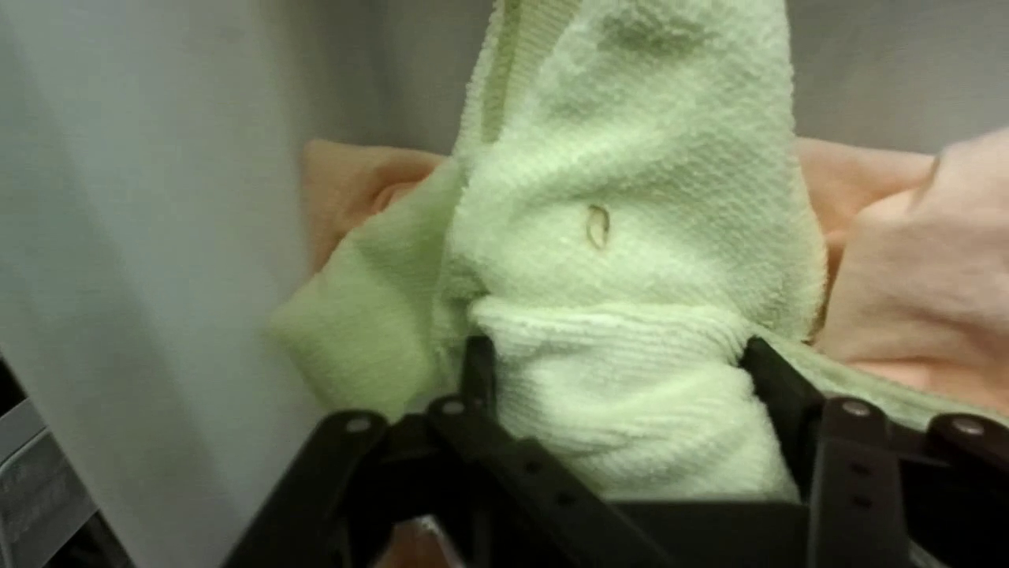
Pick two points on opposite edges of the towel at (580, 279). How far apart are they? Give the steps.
Real size ~ 14.9 cm
Opposite edges: (321, 398), (802, 179)
Size in the image = sqrt((802 - 321)**2 + (398 - 179)**2) = 529 px
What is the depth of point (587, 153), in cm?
13.5
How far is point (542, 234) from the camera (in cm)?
14.2
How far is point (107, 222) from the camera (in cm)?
12.5
